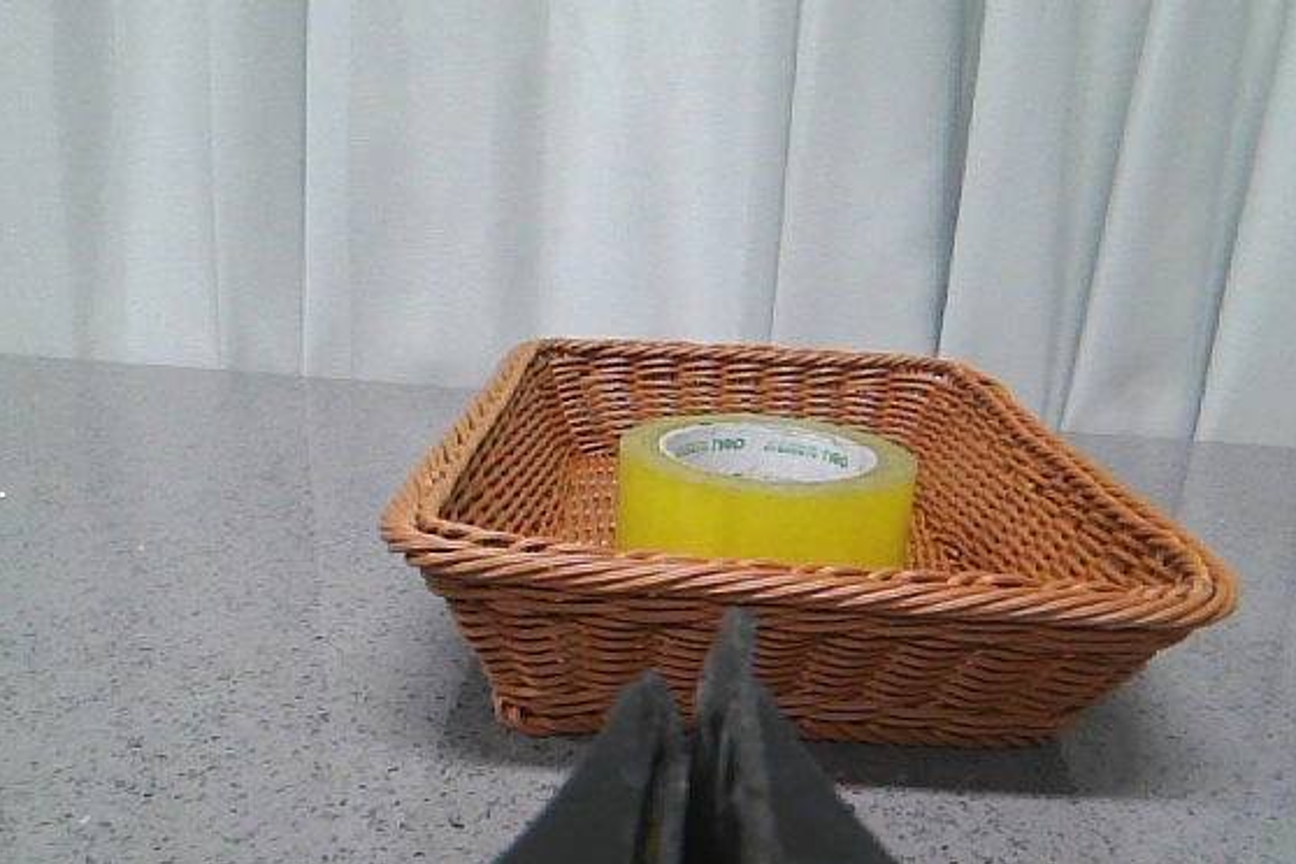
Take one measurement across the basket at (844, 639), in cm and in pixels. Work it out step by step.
Physical span ≈ 24.1 cm
Edges: (381, 531), (1215, 556)
Apparent span = √((1215 - 381)² + (556 - 531)²) = 834 px
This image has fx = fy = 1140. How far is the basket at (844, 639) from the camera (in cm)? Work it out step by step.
Depth = focal length · physical span / apparent span = 1140 · 24.1 / 834 = 32.9 cm
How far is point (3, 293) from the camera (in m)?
0.77
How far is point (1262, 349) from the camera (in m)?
0.79
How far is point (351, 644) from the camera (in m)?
0.39
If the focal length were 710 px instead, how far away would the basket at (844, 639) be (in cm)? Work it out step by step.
Depth = focal length · physical span / apparent span = 710 · 24.1 / 834 = 20.5 cm
